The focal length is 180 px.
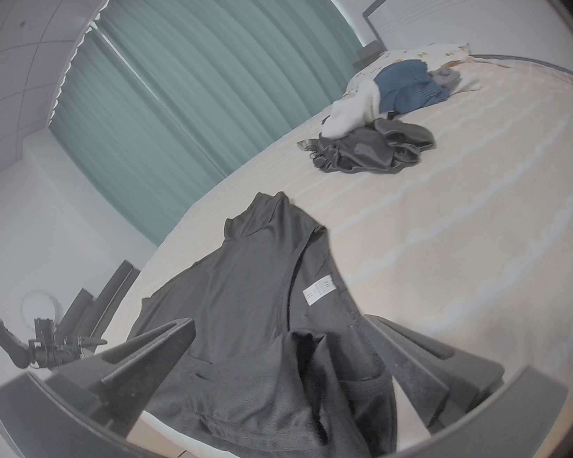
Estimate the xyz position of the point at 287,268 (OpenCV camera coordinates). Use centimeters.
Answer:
(0.1, 5.1, 23.0)

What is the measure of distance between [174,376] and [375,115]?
0.60 metres

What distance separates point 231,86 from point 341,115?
138.0 cm

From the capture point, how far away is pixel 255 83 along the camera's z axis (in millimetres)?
1210

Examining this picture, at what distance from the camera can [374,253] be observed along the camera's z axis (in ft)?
0.58

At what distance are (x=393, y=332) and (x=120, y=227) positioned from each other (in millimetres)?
2945

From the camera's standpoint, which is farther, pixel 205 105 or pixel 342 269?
pixel 205 105

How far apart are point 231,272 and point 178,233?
84.5 centimetres

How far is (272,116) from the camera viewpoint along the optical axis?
1.37 meters

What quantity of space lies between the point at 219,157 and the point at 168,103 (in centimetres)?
71.5

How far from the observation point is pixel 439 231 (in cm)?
14.5

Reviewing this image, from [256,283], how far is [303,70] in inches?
64.55

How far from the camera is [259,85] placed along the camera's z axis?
1.22 meters

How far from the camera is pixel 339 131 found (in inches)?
13.79

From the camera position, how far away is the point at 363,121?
1.091 feet

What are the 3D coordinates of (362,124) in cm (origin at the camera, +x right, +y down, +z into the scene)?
(16.2, -21.7, 33.5)

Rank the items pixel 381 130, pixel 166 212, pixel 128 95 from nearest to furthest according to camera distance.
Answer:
pixel 381 130, pixel 128 95, pixel 166 212

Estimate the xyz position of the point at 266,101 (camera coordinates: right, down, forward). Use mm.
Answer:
(-146, -1053, 1299)

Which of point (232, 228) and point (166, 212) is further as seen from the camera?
point (166, 212)

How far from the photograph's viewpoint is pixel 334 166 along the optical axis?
0.35 metres

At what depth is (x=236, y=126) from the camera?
141.3cm

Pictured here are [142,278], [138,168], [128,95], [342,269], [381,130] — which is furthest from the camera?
[138,168]

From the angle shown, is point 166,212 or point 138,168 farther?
point 166,212
